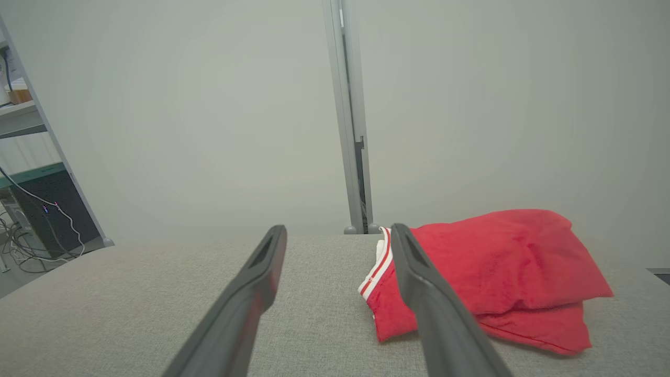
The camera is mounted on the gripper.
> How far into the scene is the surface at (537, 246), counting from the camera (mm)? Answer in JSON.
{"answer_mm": 250}
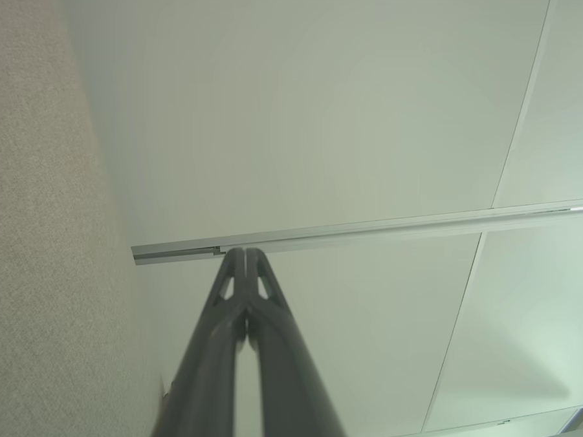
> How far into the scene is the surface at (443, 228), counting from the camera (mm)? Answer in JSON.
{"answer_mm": 576}
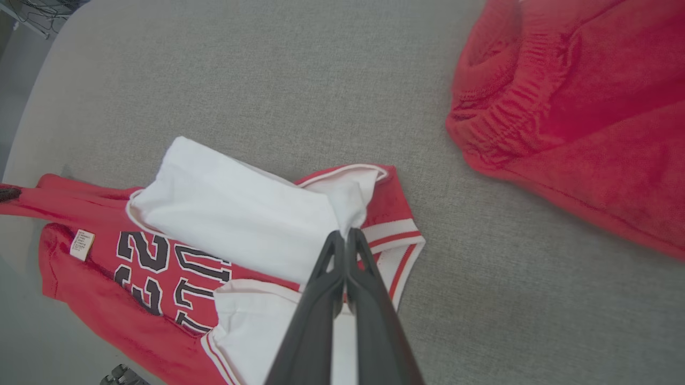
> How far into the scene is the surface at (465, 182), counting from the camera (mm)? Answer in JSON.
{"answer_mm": 167}
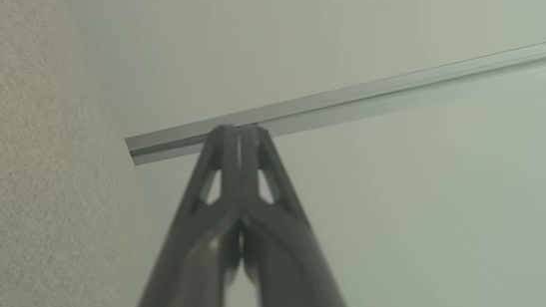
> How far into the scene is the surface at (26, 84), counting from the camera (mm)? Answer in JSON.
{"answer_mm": 284}
